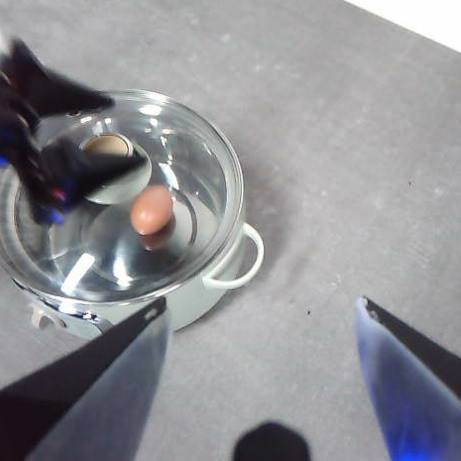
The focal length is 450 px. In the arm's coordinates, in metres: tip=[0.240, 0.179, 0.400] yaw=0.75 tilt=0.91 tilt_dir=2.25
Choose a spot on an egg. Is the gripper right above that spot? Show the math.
Egg: pixel (152, 208)
Where the gripper would land: (224, 436)
Gap right in the image ≈ -0.092 m
Gap up in the image ≈ 0.210 m
Image right, in the arm's axes = (cos(yaw), sin(yaw)) = (cos(0.75), sin(0.75)) = (0.732, 0.682)
Image up, in the arm's axes = (-sin(yaw), cos(yaw)) = (-0.682, 0.732)
Move = gap right × image right + gap up × image up = -0.092 × (0.732, 0.682) + 0.210 × (-0.682, 0.732) = (-0.211, 0.091) m
Goal = tip + move = (0.240, 0.179) + (-0.211, 0.091) = (0.029, 0.270) m
Distance to move = √((-0.211)² + 0.091²) = 0.230 m
Lined up (within 0.02 m)? 0.230 ≥ 0.02, so no
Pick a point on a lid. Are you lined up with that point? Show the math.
Lid: pixel (92, 258)
Where the gripper would land: (224, 436)
Gap right in the image ≈ -0.161 m
Gap up in the image ≈ 0.177 m
Image right, in the arm's axes = (cos(yaw), sin(yaw)) = (cos(0.75), sin(0.75)) = (0.732, 0.682)
Image up, in the arm's axes = (-sin(yaw), cos(yaw)) = (-0.682, 0.732)
Move = gap right × image right + gap up × image up = -0.161 × (0.732, 0.682) + 0.177 × (-0.682, 0.732) = (-0.239, 0.020) m
Goal = tip + move = (0.240, 0.179) + (-0.239, 0.020) = (0.001, 0.199) m
Distance to move = √((-0.239)² + 0.020²) = 0.240 m
Lined up (within 0.02 m)? 0.240 ≥ 0.02, so no
